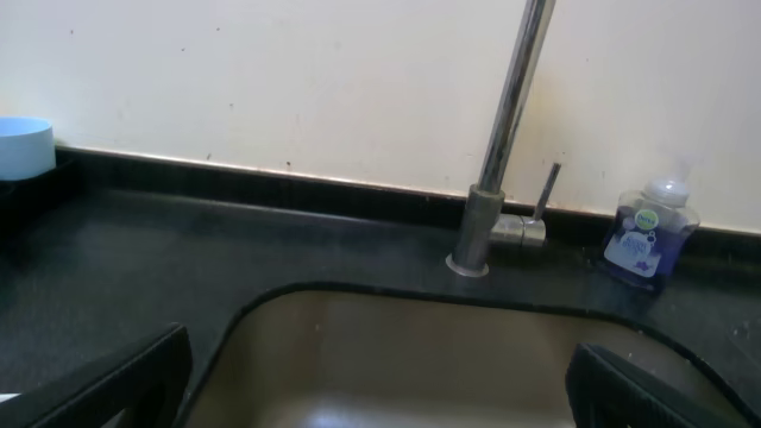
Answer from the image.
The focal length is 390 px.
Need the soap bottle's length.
Roughly 12.5 centimetres at its longest.
